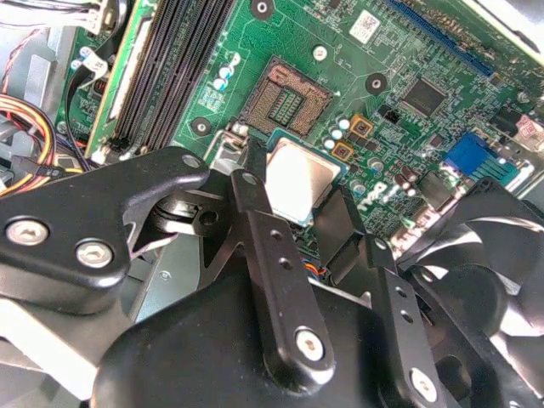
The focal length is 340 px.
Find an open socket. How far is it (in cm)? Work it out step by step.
Pixel: (285, 102)
Edge pixels: (256, 87), (317, 121)
Size in pixels = √((317 - 256)² + (121 - 87)²) = 70 px
Real size ≈ 4.1 cm
Depth = focal length · real size / size in pixels = 340 · 4.1 / 70 = 19.9 cm
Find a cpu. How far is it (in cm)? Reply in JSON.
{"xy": [297, 178], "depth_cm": 15.1}
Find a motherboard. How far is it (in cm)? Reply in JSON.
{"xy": [408, 51], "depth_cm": 18.4}
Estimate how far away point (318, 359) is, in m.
0.061
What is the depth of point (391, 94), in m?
0.197
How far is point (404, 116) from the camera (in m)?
0.204
